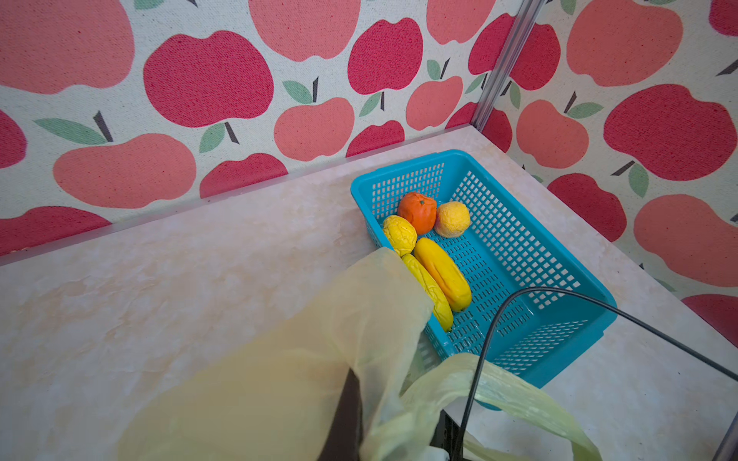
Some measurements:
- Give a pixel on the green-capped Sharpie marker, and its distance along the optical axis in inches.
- This photo doesn't show any green-capped Sharpie marker.
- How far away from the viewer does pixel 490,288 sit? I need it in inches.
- 18.3 inches
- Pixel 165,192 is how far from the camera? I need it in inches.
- 19.5 inches
